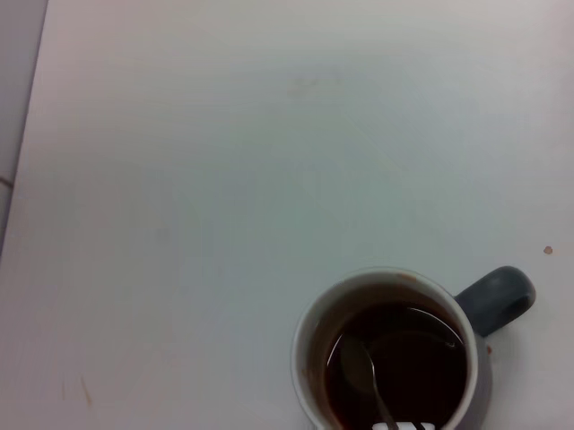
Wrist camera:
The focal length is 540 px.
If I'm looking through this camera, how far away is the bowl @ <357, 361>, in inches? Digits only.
12.1
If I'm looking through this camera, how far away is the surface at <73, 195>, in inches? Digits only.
17.1
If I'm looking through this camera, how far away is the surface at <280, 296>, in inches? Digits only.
13.8
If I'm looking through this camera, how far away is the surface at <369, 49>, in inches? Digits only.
15.6
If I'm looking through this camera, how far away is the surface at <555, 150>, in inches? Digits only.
12.9
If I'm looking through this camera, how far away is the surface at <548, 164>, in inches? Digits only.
12.9
